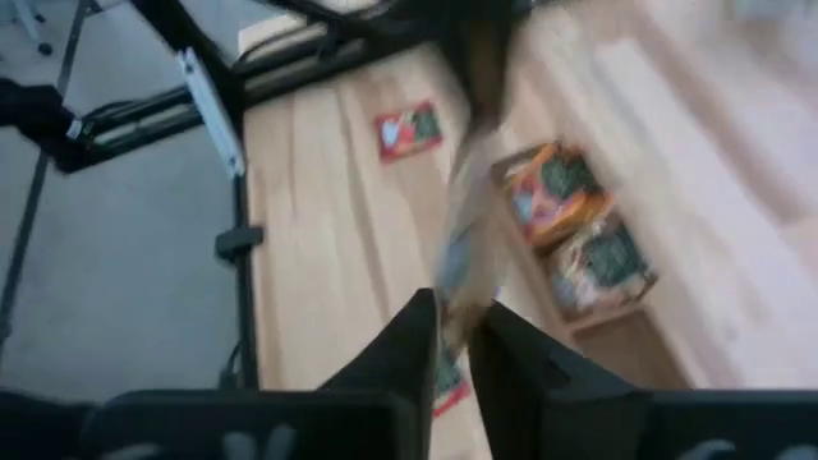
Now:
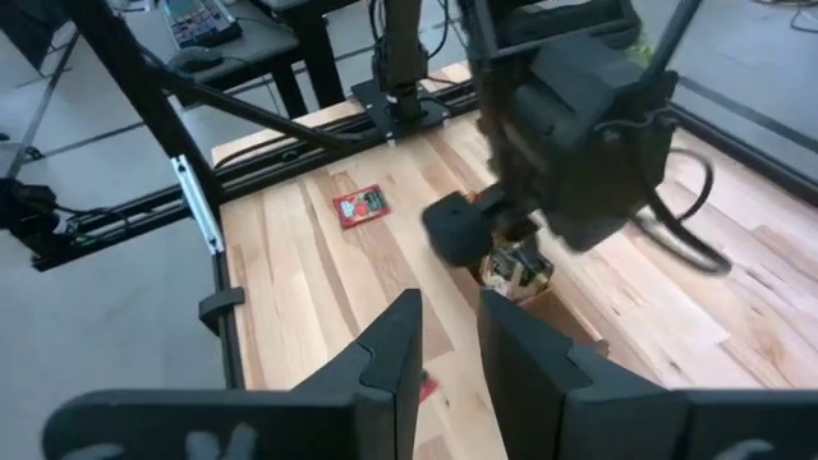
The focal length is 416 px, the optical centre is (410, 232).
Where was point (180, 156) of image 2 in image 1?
[187, 50]
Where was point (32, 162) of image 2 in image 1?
[93, 16]
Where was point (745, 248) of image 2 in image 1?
out of view
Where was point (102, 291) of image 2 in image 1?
[165, 162]
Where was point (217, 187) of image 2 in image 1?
[239, 89]
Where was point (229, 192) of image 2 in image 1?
[254, 96]
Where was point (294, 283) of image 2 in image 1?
[319, 226]
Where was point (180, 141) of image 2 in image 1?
[184, 30]
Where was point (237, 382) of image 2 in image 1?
[250, 341]
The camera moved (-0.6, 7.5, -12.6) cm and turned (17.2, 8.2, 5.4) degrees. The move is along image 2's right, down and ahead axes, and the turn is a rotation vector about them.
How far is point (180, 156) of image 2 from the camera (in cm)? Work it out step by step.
Same point in image 1: (187, 50)
Lens distortion: small
Without the rotation = (187, 50) rotated by (-17.2, -8.2, -5.4) degrees = (114, 200)
Parallax in x = 114 - 180 = -66 px
Pixels from centre = 114 - 410 = -296 px
Depth = (focal length * move right - pixels from centre * move ahead) / parallax = (416 * (-0.6) - (-296) * (-12.6)) / (-66) = (-249.6 - 3729.6) / (-66) = -3979.2 / (-66) = 60.3 cm
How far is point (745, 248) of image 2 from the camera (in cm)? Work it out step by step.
Same point in image 1: out of view, so can't triangulate
Estimated depth ~ 49.2 cm
